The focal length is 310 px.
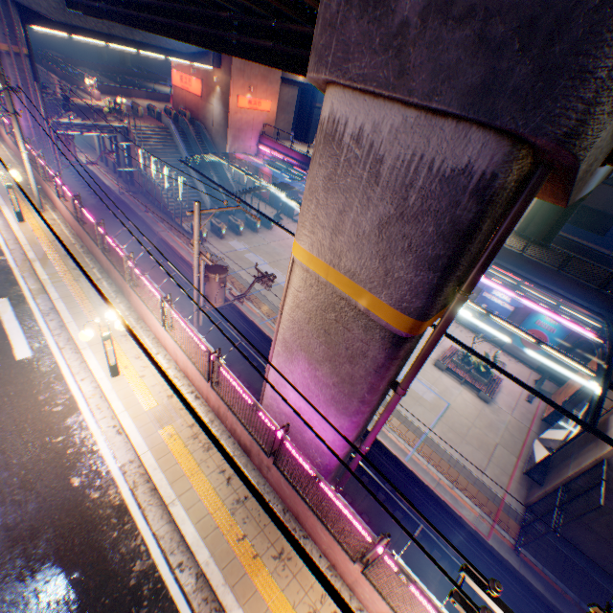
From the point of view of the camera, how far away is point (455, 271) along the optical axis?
4.65 meters

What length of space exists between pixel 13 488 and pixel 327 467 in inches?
280

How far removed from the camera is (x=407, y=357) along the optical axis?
679 centimetres

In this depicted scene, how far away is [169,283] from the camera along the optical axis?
24188 millimetres

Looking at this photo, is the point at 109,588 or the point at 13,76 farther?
the point at 13,76

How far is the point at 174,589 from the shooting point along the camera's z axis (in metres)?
5.82

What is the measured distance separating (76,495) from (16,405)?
309 cm

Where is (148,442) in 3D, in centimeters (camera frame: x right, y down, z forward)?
(-391, 336, 760)

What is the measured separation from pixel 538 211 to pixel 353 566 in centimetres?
3252

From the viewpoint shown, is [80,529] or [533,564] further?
[533,564]

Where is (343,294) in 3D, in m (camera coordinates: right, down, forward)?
(0.73, -0.24, 6.07)

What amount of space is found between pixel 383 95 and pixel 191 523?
8.63 meters

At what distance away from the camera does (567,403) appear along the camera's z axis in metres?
18.9

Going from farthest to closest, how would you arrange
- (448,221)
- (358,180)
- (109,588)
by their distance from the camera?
(109,588) → (358,180) → (448,221)

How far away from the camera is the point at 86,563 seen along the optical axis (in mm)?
5832

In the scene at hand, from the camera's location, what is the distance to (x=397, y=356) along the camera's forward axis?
5926 millimetres

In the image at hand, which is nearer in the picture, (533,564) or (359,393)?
(359,393)

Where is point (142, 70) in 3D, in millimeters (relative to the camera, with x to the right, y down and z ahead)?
(-36846, -52959, 68750)

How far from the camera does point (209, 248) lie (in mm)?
27359

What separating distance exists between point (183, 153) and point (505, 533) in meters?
39.4

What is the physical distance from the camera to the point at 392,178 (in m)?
4.64

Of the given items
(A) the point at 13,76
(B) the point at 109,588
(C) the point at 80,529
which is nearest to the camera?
(B) the point at 109,588

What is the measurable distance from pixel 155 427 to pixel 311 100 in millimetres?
44951
